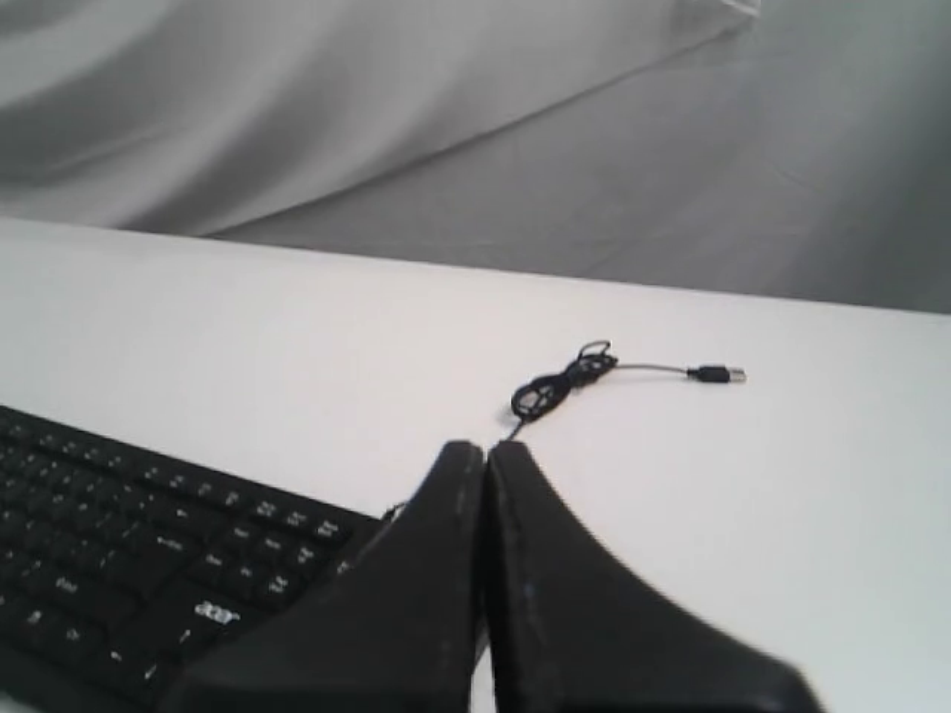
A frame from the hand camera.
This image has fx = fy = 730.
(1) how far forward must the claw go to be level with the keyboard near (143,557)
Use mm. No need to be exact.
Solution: 195 mm.
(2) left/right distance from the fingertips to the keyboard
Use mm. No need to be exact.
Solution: Left: 158 mm.
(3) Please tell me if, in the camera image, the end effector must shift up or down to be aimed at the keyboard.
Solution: Down.
